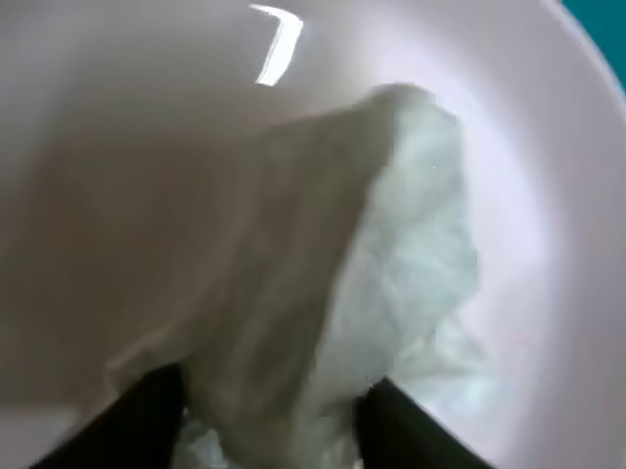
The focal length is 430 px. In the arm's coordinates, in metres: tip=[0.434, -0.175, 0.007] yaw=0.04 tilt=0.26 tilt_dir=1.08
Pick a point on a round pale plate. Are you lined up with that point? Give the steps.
Round pale plate: at (192, 71)
Spot straight below the gripper: (265, 385)
Gap right in the image: about -0.014 m
Gap up in the image: about 0.067 m
Image right, in the arm's axes = (cos(yaw), sin(yaw)) = (cos(0.04), sin(0.04)) = (0.999, 0.040)
Image up, in the arm's axes = (-sin(yaw), cos(yaw)) = (-0.040, 0.999)
Move = gap right * image right + gap up * image up = -0.014 * (0.999, 0.040) + 0.067 * (-0.040, 0.999) = (-0.017, 0.066) m
New position = tip + move = (0.434, -0.175) + (-0.017, 0.066) = (0.417, -0.109) m
Length of the move = sqrt((-0.017)^2 + 0.066^2) = 0.068 m
Lined up (within 0.02 m)? 0.068 >= 0.02, so no
